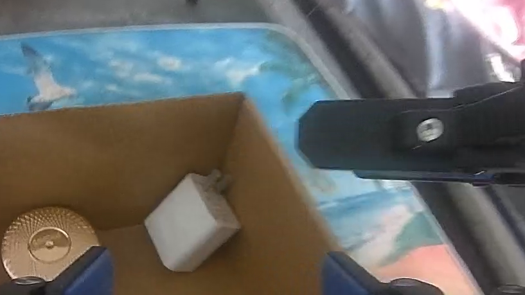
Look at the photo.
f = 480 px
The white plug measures 2 inches across.
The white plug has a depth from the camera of 12 inches.
